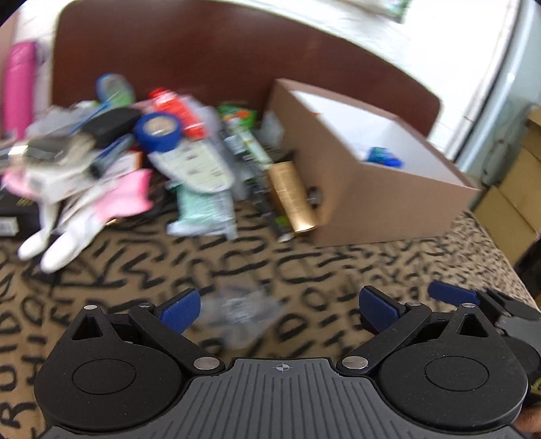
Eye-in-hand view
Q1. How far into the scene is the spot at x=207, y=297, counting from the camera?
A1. ~19.7 cm.

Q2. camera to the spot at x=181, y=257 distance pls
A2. ~21.7 cm.

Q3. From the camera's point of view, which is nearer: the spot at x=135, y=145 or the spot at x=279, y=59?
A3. The spot at x=135, y=145.

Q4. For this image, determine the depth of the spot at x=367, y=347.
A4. ~6.7 cm.

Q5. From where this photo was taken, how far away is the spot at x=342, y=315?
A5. ~22.6 cm.

